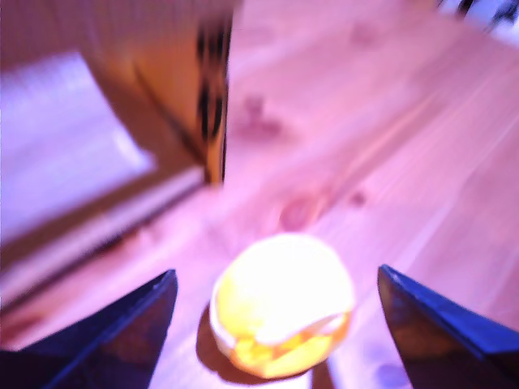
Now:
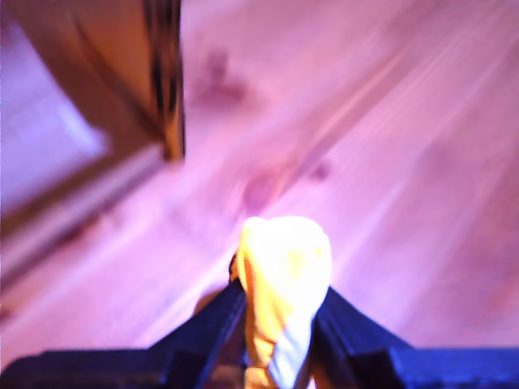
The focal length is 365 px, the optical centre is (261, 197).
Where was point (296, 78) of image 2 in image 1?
[329, 116]
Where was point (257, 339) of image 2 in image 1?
moved
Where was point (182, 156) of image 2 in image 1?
[222, 179]
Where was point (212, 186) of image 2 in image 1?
[248, 208]
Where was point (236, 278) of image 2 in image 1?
on the gripper
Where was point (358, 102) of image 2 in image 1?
[391, 138]
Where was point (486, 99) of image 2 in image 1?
out of view
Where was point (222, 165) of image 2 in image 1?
[259, 189]
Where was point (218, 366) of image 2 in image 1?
on the gripper
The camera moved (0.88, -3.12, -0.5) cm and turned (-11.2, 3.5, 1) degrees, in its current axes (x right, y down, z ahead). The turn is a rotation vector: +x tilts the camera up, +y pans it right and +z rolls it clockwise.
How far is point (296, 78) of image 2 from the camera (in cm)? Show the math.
In image 1: (329, 116)
Lens distortion: small
With the camera's turn undone = (329, 116) rotated by (11.2, -3.5, -1) degrees = (308, 37)
Disparity in y = 37 - 78 = -41 px
Pixels from centre = 37 - 197 = -160 px
Depth = (focal length · move down - pixels from centre · move ahead) / disparity = (365 · (-3.12) - (-160) · (-0.5)) / (-41) = (-1138.8 - 80) / (-41) = -1218.8 / (-41) = 29.7 cm
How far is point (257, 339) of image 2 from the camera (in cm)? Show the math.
In image 1: it moved, so can't triangulate
Depth by eye ≈ 9.5 cm
